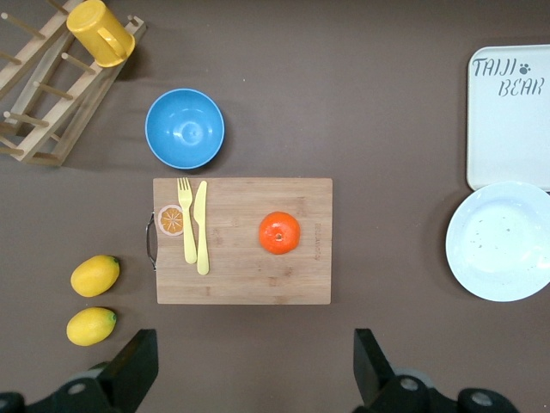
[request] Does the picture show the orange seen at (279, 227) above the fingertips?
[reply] Yes.
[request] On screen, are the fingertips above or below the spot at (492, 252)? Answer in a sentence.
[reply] In the photo, the fingertips are below the spot at (492, 252).
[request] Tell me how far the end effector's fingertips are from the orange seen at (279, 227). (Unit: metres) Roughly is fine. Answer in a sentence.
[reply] From the end effector fingertips to the orange seen at (279, 227) it is 0.39 m.
